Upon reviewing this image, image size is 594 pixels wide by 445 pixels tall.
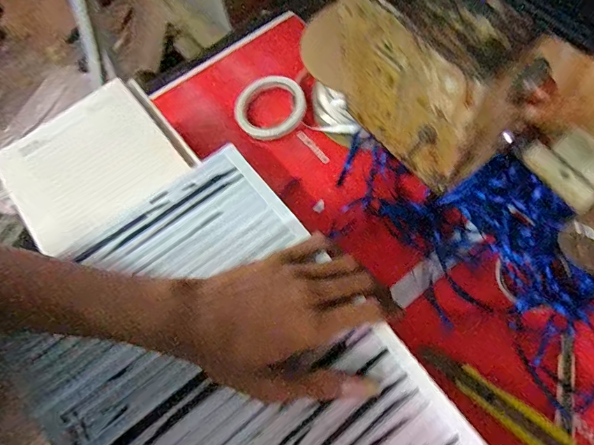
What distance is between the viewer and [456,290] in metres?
0.45

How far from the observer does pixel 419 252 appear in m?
0.47

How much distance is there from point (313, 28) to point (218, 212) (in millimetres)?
264

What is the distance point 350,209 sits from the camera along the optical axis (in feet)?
1.62

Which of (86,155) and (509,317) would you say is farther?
(86,155)

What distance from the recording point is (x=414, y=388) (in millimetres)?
269

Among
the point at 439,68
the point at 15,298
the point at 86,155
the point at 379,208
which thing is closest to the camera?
the point at 439,68

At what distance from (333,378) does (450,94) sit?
20.2 cm

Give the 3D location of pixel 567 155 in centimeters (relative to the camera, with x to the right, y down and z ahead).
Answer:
(20.1, -5.0, 27.6)

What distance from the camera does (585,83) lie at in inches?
9.59

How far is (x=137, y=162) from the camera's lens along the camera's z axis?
0.58 meters

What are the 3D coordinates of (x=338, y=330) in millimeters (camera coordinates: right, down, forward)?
(30, 77, 284)

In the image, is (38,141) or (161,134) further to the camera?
(161,134)

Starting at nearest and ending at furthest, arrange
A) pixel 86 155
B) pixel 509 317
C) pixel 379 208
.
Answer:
pixel 509 317 < pixel 379 208 < pixel 86 155

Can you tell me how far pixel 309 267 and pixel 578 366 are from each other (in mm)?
325

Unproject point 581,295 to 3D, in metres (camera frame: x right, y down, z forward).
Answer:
(0.309, 0.080, 0.402)

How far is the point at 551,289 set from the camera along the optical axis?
41.2 cm

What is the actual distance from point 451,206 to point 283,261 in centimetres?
26.4

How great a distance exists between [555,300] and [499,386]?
0.11m

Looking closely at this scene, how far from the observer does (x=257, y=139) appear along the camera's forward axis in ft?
1.87

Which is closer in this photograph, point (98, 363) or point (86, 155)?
point (98, 363)

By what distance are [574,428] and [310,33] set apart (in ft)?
1.68

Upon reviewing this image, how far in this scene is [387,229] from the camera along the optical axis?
48.0 centimetres
